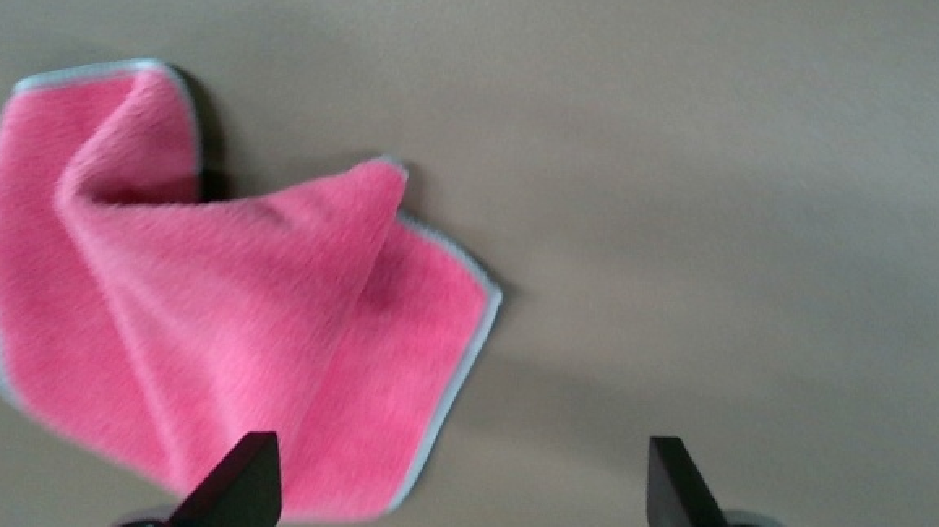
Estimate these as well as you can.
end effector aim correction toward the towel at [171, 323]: left: 110 millimeters, then up: 16 millimeters
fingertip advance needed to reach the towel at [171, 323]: 62 millimeters
